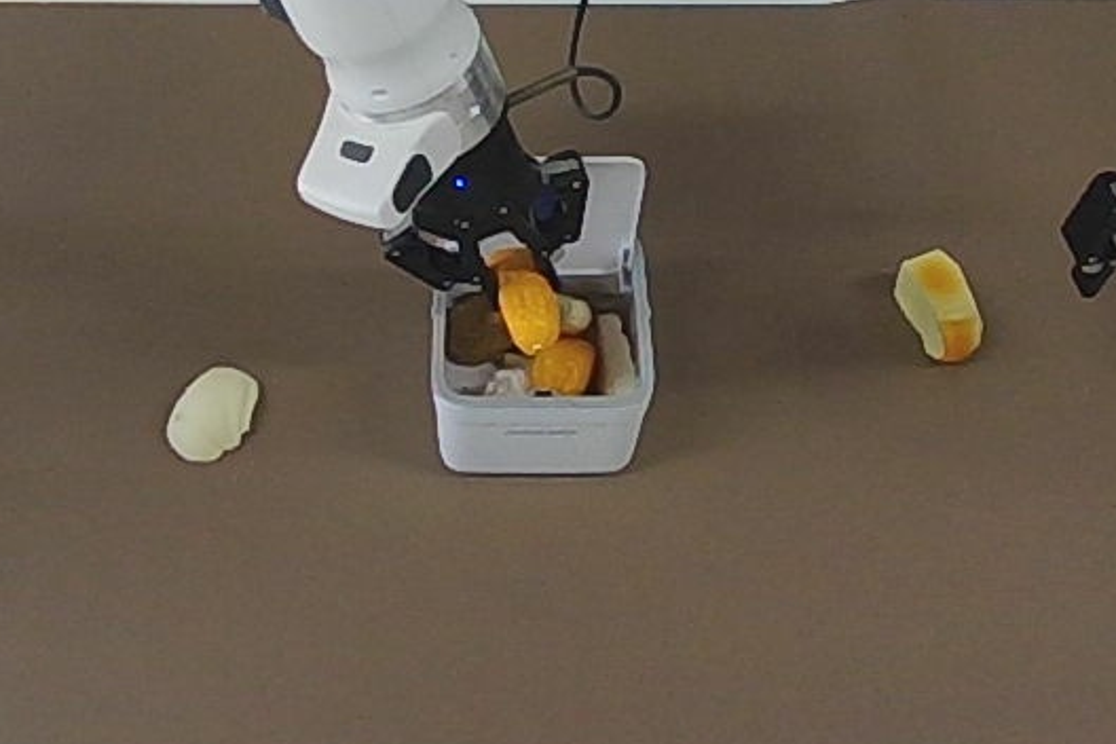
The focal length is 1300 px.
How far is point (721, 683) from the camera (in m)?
0.865
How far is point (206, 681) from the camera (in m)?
0.860
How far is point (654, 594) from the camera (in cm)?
90.0
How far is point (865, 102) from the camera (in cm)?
117.5
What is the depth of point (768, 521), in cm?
93.9
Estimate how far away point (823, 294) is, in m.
1.052
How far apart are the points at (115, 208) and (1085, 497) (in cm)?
79.5
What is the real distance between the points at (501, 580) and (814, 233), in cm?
40.4
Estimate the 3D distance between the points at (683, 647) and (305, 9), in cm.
50.7
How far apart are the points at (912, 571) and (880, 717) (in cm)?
10.9
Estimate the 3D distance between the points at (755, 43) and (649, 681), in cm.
61.4
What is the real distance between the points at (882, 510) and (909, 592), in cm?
6.2
